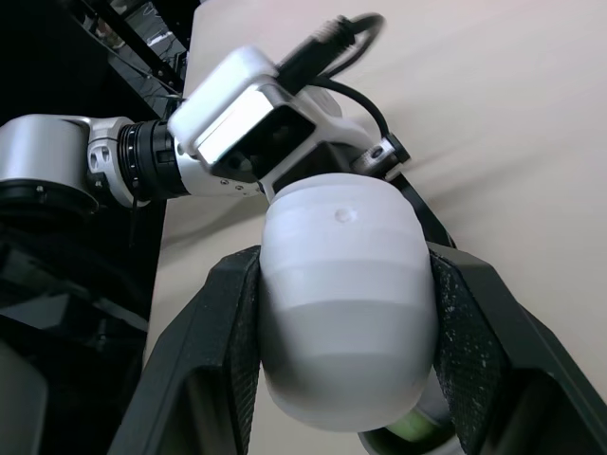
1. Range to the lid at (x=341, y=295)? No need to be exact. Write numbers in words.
seven centimetres
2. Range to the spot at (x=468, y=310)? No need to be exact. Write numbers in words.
seven centimetres
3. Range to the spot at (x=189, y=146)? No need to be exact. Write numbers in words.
fourteen centimetres
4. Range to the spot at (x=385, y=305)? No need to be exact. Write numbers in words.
seven centimetres
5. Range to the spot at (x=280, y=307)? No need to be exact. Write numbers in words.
eight centimetres
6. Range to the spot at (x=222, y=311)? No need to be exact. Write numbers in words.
seven centimetres
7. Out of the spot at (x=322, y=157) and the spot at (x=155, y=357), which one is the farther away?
the spot at (x=322, y=157)
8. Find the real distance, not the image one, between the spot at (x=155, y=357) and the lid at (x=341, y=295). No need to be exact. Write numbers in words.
four centimetres
